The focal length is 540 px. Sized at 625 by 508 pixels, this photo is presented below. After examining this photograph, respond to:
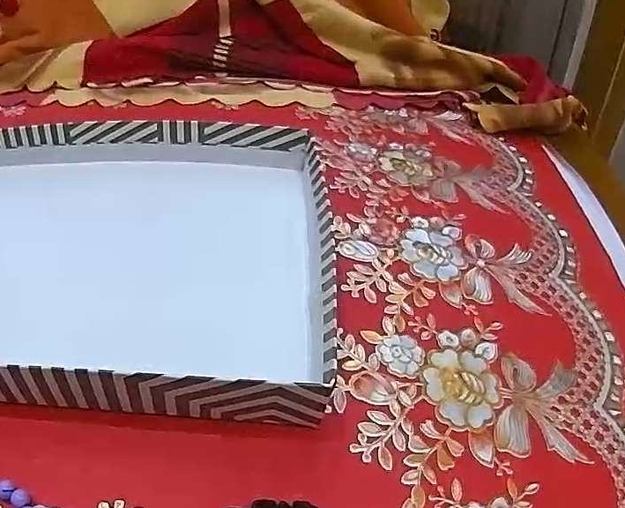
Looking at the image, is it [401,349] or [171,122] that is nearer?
[401,349]

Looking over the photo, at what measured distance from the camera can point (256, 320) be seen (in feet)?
0.981

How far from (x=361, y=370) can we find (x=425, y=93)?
377 mm

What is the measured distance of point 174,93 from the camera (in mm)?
505

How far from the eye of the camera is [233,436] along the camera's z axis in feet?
0.805

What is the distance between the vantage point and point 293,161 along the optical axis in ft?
1.356

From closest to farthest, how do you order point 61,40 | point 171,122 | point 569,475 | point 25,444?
point 25,444 < point 569,475 < point 171,122 < point 61,40

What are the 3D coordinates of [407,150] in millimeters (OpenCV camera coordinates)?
(86, -95, 478)

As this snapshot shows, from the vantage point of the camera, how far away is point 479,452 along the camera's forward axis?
10.25 inches

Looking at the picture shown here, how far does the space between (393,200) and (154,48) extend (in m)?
0.296

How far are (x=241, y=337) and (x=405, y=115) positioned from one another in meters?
0.337

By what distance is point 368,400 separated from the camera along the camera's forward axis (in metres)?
0.274

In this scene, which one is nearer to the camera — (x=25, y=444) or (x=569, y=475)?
(x=25, y=444)

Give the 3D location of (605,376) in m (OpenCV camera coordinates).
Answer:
(0.197, 0.063, 0.318)

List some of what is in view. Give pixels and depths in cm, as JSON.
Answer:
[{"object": "shallow striped tray", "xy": [46, 392], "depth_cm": 22.7}, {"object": "red floral tablecloth", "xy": [478, 339], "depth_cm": 32.0}]

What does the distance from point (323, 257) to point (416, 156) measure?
20.3 centimetres

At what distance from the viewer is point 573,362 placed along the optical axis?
0.322 meters

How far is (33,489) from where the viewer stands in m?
0.206
